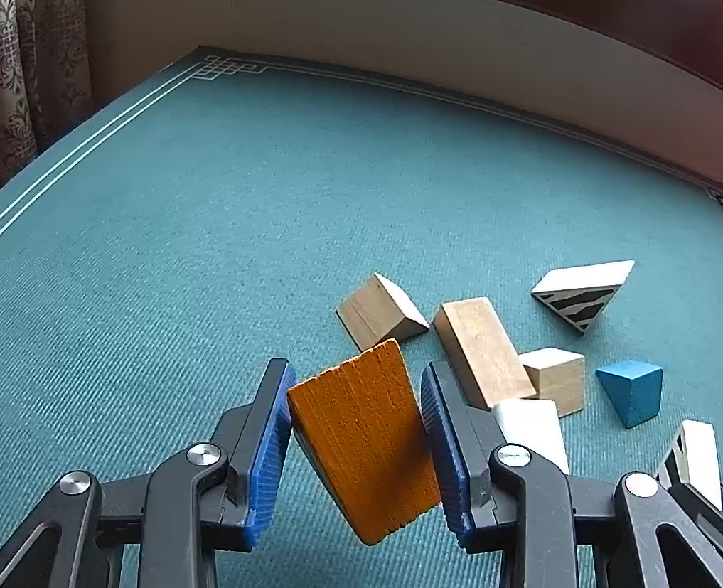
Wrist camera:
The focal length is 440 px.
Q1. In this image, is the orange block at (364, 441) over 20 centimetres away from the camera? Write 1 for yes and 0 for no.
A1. 0

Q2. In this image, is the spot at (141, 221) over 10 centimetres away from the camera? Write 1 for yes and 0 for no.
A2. 1

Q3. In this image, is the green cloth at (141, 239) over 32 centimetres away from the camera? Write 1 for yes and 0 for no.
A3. 0

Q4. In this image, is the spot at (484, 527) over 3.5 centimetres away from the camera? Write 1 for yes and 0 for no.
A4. 1

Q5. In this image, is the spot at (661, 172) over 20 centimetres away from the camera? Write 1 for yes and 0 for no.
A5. 1

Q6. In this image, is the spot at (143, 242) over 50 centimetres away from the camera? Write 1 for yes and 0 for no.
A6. 0

